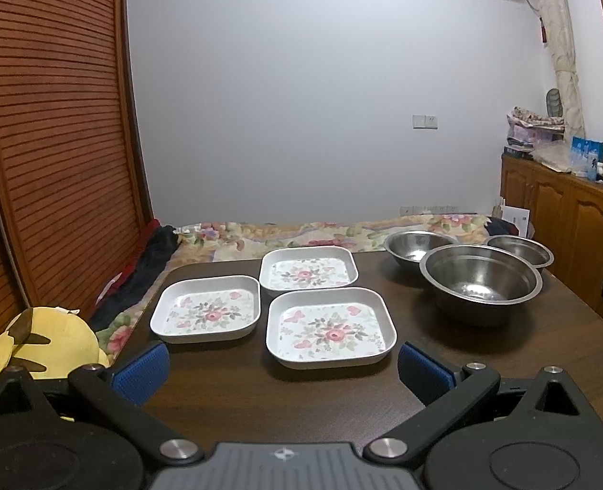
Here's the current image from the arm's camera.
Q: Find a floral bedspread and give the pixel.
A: x=306, y=232
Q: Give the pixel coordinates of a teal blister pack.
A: can't see any teal blister pack
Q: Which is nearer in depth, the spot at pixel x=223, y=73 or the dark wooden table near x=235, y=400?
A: the dark wooden table near x=235, y=400
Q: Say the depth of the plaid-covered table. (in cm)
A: plaid-covered table not found
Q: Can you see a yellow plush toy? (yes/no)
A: yes
